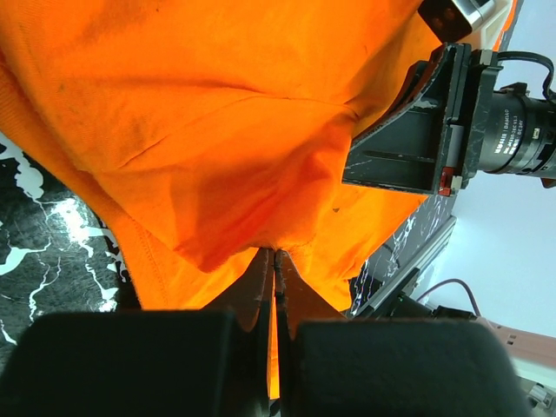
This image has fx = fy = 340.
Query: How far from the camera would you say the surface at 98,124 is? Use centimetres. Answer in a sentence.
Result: The surface at 98,124 is at a depth of 12.0 cm.
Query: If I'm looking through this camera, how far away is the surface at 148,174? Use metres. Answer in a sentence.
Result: The range from the camera to the surface at 148,174 is 0.145 m.
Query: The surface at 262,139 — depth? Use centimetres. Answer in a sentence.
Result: Relative to the camera, the surface at 262,139 sits at a depth of 19.1 cm.
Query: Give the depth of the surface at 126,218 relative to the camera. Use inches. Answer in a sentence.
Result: In this image, the depth of the surface at 126,218 is roughly 6.0 in.
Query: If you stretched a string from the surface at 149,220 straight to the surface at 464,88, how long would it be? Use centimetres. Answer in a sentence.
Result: The surface at 149,220 and the surface at 464,88 sit about 21.5 cm from each other.
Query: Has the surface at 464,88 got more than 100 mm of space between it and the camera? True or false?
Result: True
